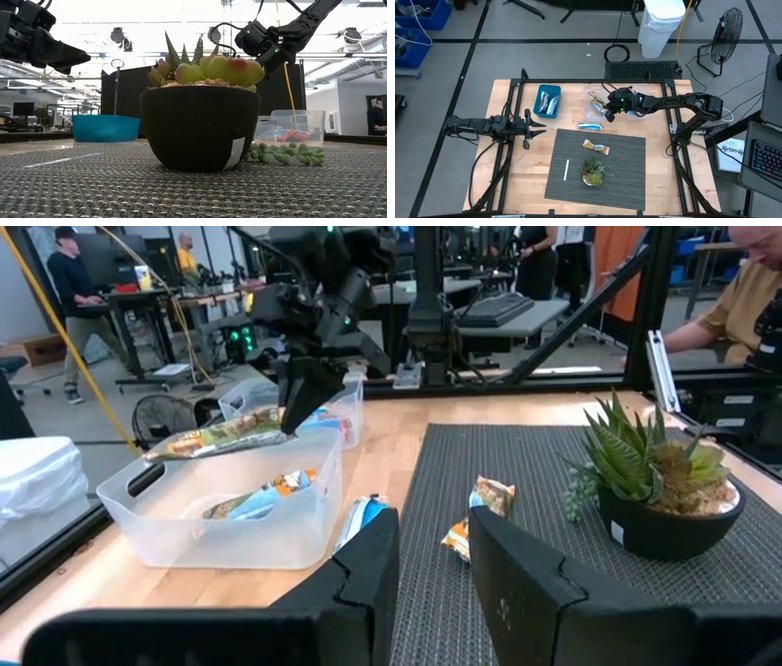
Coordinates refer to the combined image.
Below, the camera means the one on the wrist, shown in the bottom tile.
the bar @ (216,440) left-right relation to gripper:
left
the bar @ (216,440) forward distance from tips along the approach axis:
24 cm
